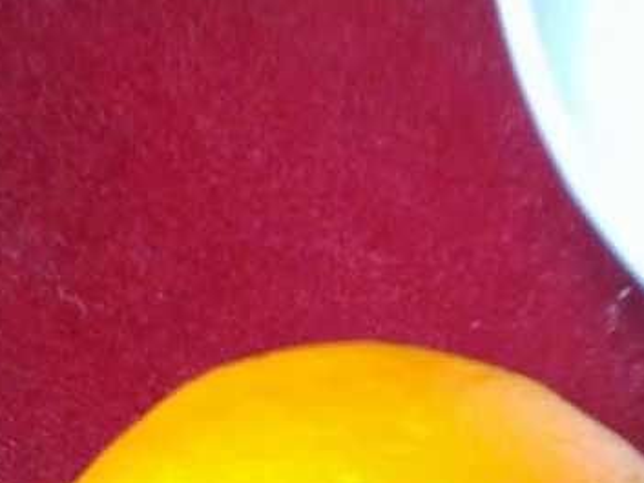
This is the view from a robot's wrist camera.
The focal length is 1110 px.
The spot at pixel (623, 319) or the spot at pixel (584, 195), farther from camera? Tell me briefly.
The spot at pixel (623, 319) is the more distant one.
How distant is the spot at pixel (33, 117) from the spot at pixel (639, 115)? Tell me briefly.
~0.112 m
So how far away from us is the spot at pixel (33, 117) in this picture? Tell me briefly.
0.212 m or so.
